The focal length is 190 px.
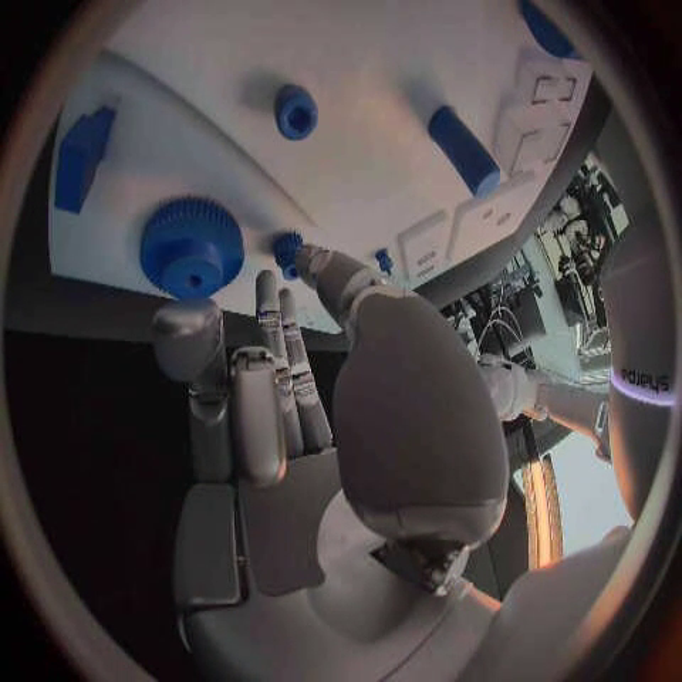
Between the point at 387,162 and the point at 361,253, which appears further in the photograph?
the point at 361,253

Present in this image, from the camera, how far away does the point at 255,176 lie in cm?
7.6

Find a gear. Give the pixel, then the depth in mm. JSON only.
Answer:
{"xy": [192, 246], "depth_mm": 77}

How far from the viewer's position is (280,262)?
4.86 inches

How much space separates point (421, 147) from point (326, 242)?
0.089 meters

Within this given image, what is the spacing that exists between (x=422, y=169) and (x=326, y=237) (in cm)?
8.0

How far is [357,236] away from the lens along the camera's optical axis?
5.93 inches

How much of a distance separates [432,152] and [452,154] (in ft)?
0.100

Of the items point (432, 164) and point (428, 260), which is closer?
point (432, 164)

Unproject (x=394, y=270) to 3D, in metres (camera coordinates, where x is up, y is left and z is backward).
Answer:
(0.071, -0.076, -0.232)

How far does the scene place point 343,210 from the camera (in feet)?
0.384

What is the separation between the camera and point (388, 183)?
0.104 meters

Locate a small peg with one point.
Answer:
(290, 255)

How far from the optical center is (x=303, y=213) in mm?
111

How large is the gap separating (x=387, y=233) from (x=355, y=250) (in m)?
0.031

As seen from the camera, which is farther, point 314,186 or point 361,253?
point 361,253

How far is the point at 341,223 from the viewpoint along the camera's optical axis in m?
0.129

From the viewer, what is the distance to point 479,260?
1.007ft

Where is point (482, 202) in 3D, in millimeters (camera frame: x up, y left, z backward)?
(110, -147, -139)
